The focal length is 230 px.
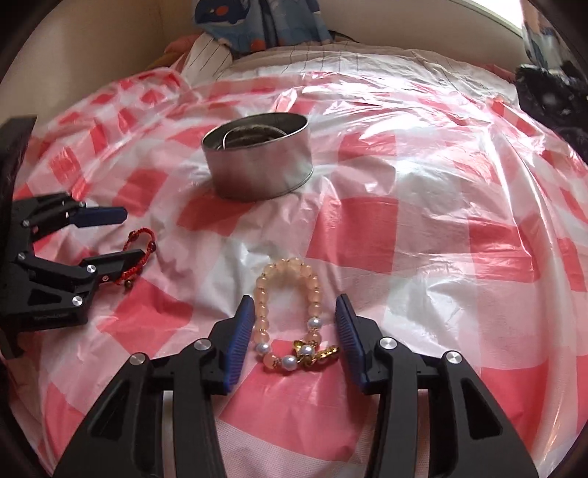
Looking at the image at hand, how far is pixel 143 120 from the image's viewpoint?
0.39m

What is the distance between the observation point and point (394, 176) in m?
0.16

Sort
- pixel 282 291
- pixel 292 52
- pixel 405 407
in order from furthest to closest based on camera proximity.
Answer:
pixel 292 52 > pixel 282 291 > pixel 405 407

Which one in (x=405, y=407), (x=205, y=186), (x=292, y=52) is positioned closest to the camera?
(x=405, y=407)

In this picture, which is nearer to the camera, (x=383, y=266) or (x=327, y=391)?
(x=327, y=391)

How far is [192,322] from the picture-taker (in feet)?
0.39

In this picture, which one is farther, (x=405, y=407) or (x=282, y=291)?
(x=282, y=291)

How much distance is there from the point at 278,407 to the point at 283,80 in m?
0.51

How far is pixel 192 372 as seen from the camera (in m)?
0.06

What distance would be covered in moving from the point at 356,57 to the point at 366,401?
784 mm

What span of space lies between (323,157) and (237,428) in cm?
21.2

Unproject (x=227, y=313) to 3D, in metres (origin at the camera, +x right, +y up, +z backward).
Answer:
(-0.039, -0.038, -0.122)

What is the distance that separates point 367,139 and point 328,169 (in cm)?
6.2

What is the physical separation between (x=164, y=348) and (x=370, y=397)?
0.11m

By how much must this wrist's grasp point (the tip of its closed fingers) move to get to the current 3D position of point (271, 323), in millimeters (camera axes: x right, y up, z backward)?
(-14, -4, 13)

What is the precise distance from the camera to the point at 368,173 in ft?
0.56

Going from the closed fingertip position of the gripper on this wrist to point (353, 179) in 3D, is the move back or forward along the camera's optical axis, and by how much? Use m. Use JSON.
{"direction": "forward", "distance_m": 0.041}

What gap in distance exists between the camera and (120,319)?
0.369 feet

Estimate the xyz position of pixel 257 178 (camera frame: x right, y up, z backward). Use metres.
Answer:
(-0.029, 0.052, -0.167)

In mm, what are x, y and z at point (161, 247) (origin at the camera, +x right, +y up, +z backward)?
(-106, -1, -156)

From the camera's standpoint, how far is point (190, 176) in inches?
7.94

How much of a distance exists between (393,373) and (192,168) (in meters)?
0.24

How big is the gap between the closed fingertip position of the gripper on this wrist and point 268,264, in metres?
0.03

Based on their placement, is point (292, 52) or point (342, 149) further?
point (292, 52)

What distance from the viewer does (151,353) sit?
0.10m

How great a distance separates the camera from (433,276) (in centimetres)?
11.4

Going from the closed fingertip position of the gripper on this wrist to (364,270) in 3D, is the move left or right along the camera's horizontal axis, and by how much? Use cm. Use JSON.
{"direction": "right", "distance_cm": 3.8}
